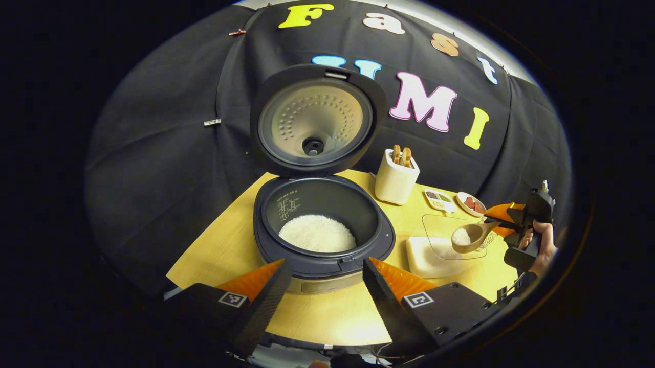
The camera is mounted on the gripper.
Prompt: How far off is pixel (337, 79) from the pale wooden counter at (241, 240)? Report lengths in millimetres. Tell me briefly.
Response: 431 mm

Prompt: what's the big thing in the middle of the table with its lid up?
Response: a rice cooker

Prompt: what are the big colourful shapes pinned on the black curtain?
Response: They're cut-out letters.

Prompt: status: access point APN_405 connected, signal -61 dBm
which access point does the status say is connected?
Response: The status says APN_405 is connected.

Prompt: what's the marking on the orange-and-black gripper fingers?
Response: black and white square tags

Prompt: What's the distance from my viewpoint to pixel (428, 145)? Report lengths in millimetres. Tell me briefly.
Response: I'd estimate 704 mm.

